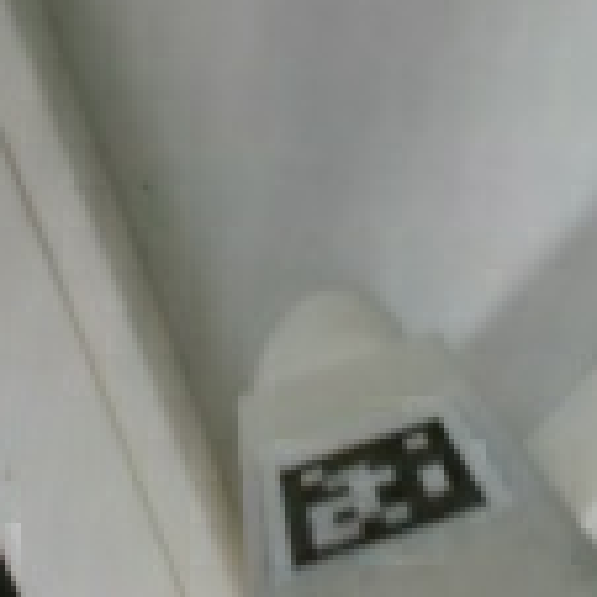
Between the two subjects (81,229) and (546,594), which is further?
(81,229)

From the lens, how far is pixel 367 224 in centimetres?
15.0

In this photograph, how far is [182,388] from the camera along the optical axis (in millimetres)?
143

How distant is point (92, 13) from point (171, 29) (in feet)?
0.044

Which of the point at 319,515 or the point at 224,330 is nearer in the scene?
the point at 319,515

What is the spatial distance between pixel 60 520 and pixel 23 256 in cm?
2.3

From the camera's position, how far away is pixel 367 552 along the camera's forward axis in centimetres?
8.1

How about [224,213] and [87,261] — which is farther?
[224,213]

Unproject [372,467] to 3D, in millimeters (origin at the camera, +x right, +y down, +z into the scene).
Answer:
(9, 11, 96)

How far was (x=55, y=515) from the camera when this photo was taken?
0.412 feet

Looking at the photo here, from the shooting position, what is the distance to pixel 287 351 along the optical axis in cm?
14.6

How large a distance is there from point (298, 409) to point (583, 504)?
49 mm

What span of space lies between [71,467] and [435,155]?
7.0 cm

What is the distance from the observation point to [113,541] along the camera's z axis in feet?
0.415

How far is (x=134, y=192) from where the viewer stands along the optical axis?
0.480 ft

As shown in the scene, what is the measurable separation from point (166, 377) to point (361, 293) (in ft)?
0.123

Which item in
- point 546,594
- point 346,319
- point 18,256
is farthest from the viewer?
point 346,319

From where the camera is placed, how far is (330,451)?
0.334ft

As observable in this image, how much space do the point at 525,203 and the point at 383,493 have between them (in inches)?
2.90

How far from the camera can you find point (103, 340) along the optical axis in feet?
0.405

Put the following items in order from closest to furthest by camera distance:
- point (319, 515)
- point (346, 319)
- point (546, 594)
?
point (546, 594) < point (319, 515) < point (346, 319)

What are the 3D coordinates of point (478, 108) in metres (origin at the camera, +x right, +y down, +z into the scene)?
(0.032, -0.019, 0.150)

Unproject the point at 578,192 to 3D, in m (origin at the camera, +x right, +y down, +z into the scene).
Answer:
(0.051, -0.011, 0.153)
